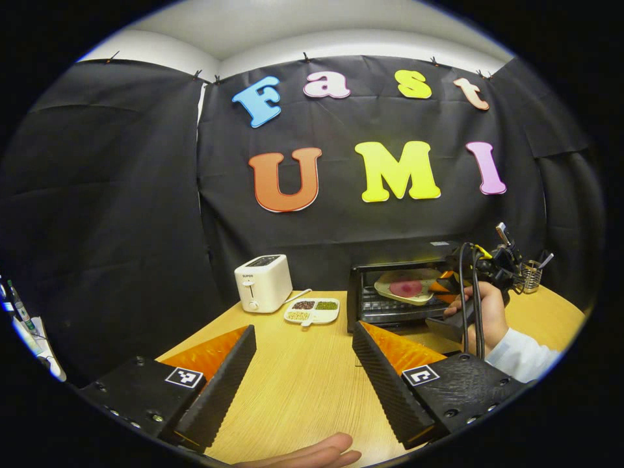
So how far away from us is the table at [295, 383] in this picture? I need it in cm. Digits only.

28

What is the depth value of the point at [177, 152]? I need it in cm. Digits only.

67

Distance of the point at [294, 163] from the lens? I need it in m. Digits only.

0.80

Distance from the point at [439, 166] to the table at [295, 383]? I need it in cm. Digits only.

95

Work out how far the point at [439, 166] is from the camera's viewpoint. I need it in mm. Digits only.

710

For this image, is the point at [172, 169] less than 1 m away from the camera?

yes

